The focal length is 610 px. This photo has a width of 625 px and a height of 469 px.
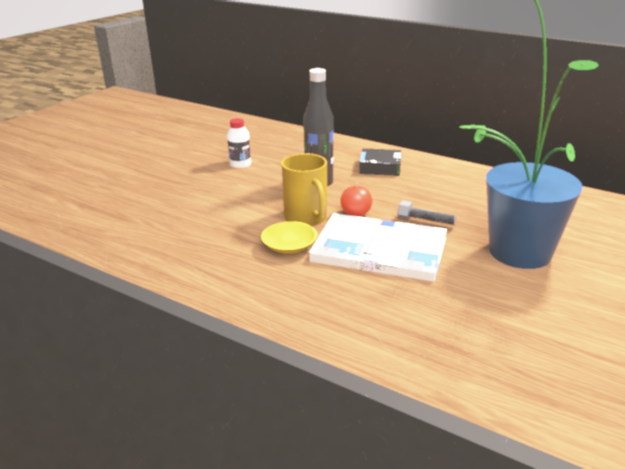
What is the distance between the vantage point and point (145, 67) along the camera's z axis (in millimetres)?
2224

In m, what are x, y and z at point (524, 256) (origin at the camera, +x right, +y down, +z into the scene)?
(0.337, 0.035, 0.952)

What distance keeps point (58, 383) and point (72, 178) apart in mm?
532

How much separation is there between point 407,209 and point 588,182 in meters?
0.557

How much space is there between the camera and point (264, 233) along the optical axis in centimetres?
104.0

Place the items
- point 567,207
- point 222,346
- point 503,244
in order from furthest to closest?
1. point 503,244
2. point 567,207
3. point 222,346

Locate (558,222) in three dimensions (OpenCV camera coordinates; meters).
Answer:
(0.376, -0.018, 0.914)

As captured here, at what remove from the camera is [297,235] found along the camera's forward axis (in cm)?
106.2

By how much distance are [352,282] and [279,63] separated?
96.4cm

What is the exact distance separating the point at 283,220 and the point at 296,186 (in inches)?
3.42

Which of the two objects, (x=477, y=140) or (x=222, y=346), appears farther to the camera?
(x=477, y=140)

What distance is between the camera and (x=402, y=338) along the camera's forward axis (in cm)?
82.7

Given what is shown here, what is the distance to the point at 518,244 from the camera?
942 millimetres

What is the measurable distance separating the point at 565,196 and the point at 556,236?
0.236 ft

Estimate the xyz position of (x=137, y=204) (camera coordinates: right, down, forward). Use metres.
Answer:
(-0.339, -0.058, 1.188)

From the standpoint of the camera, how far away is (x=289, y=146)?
4.705ft

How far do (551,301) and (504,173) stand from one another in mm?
218

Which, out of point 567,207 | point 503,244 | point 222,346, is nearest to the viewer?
point 222,346

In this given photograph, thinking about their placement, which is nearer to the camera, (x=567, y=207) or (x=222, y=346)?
(x=222, y=346)

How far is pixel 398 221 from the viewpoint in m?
1.110

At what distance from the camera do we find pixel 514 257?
960 millimetres

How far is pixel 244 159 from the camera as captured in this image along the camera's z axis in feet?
4.349
